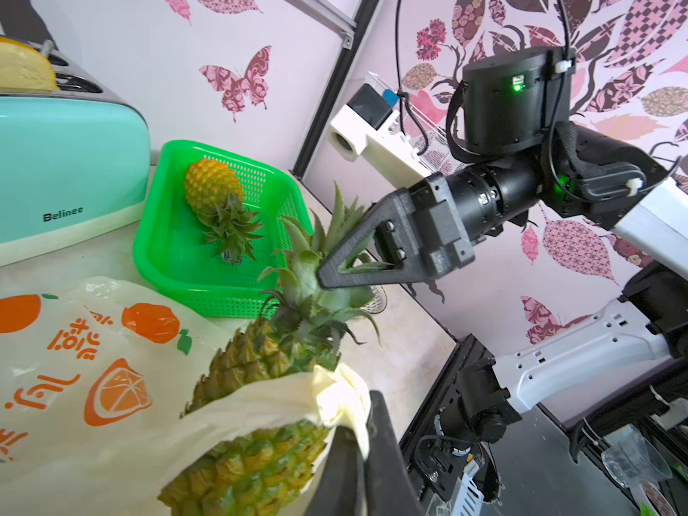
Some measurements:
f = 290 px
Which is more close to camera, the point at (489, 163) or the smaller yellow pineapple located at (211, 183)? point at (489, 163)
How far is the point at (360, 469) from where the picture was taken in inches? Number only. 2.7
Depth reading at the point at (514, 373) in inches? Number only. 15.8
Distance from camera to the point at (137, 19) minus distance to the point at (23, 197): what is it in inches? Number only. 6.2
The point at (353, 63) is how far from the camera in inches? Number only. 32.3
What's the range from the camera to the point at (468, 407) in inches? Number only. 17.0
